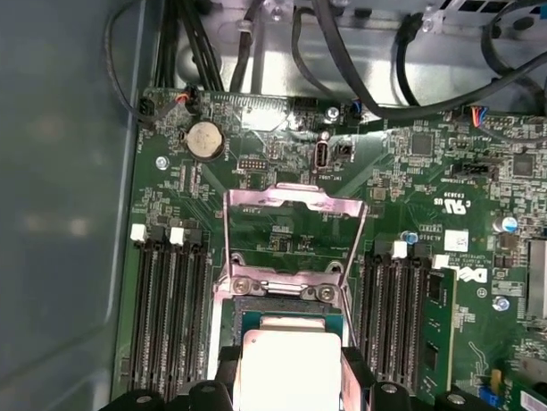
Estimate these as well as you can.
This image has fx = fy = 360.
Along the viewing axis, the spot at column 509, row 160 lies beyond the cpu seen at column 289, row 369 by 2.1 inches.
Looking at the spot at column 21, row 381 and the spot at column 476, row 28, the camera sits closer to the spot at column 21, row 381.
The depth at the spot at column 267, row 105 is 8.0 inches.
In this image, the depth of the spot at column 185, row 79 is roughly 8.7 inches.
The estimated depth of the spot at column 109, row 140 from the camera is 6.9 inches.
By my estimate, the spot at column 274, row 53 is 8.7 inches from the camera.
